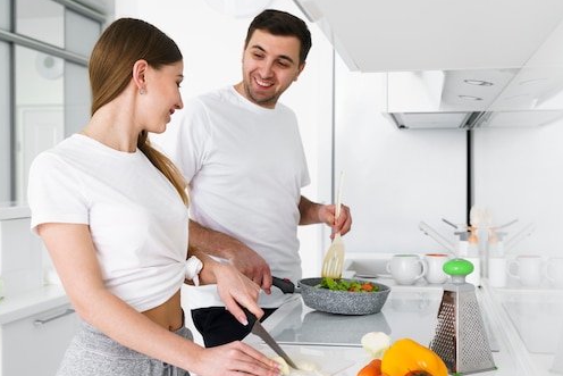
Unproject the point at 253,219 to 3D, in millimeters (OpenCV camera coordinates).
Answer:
(-83, 96, 2043)

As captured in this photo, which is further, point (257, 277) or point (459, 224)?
point (459, 224)

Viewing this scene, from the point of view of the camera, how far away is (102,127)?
1.36 meters

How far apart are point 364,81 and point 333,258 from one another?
4.99 feet

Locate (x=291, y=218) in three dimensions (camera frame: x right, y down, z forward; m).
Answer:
(0.03, 0.10, 2.14)

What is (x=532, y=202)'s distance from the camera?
1147mm

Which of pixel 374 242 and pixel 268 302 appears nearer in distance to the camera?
pixel 268 302

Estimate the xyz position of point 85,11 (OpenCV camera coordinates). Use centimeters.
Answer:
(-143, -128, 500)

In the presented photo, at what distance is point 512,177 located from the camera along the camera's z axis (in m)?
1.46

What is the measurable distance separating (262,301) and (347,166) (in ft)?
4.54

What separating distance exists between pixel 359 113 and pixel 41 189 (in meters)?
2.23

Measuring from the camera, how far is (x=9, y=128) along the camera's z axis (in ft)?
14.2

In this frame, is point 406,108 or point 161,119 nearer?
point 161,119

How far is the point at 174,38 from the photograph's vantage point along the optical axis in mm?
4037

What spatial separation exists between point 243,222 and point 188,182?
0.66 ft

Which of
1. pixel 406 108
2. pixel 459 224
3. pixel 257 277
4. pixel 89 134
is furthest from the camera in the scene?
pixel 459 224

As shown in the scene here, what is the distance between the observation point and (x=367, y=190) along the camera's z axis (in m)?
3.24

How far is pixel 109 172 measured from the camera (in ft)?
4.31

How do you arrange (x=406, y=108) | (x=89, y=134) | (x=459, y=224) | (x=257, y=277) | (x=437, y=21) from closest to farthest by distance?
1. (x=437, y=21)
2. (x=89, y=134)
3. (x=257, y=277)
4. (x=406, y=108)
5. (x=459, y=224)

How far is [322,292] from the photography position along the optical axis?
168 cm

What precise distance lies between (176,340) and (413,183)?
2203mm

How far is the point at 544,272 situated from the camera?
106 cm

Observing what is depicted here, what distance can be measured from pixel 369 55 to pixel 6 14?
11.5 feet
